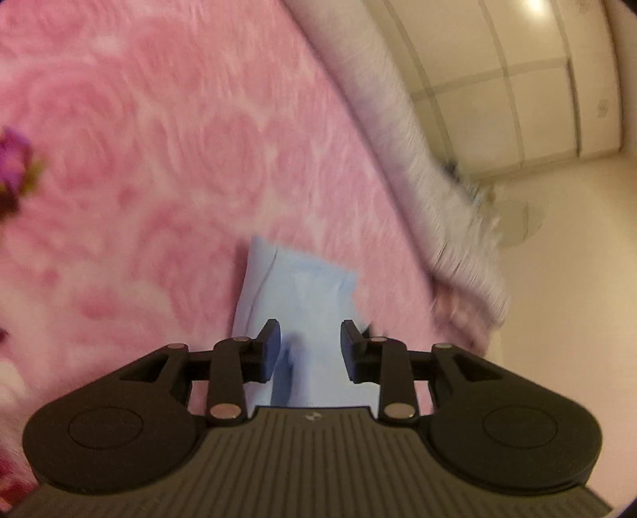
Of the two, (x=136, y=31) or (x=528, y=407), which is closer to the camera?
(x=528, y=407)

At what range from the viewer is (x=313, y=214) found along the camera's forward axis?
1.217 feet

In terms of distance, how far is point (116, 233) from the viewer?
0.455 feet

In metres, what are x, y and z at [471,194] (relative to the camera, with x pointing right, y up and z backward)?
(1.012, 0.393, -1.680)

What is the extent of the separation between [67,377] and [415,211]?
814mm

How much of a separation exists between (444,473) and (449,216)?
1.11m

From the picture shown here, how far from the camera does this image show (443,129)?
181.1cm

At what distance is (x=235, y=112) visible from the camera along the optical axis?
268mm

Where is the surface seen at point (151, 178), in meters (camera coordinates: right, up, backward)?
(-0.102, 0.050, -0.168)

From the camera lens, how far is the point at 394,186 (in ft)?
2.41

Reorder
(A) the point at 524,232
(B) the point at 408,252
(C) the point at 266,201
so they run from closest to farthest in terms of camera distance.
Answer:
(C) the point at 266,201 → (B) the point at 408,252 → (A) the point at 524,232

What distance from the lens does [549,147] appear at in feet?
5.49

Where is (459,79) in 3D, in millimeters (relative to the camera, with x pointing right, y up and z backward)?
(952, 1138, -1511)

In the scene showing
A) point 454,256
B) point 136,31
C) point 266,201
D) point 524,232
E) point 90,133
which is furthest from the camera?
point 524,232

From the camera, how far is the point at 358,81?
0.55 m

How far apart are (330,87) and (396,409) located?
0.61m

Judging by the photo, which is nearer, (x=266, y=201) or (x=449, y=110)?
(x=266, y=201)

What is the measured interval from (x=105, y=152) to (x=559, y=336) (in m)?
1.85

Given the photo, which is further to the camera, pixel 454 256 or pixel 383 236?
pixel 454 256

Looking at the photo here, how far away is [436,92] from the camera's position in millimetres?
1619

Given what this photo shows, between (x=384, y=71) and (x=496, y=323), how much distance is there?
1.11 metres

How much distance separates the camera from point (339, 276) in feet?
1.15

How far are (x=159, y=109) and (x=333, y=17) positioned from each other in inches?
19.26
